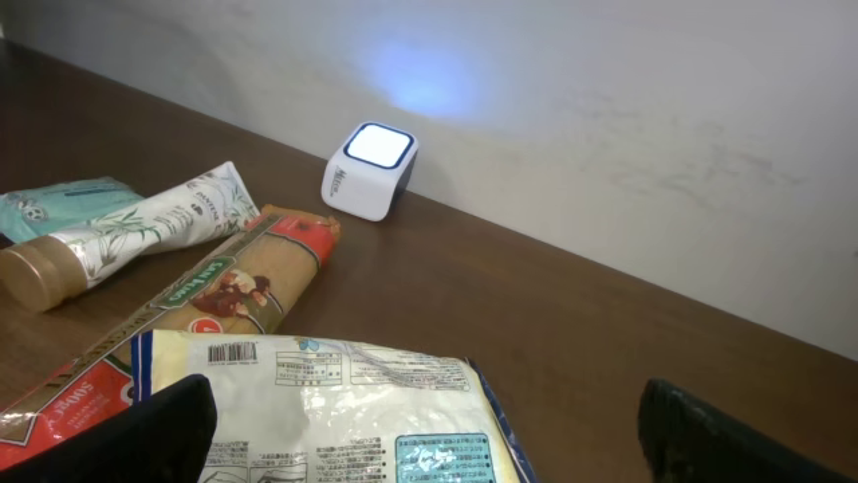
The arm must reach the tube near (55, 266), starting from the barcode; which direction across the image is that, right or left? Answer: left
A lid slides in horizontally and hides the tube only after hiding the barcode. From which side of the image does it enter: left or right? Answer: right
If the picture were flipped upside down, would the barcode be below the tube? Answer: no
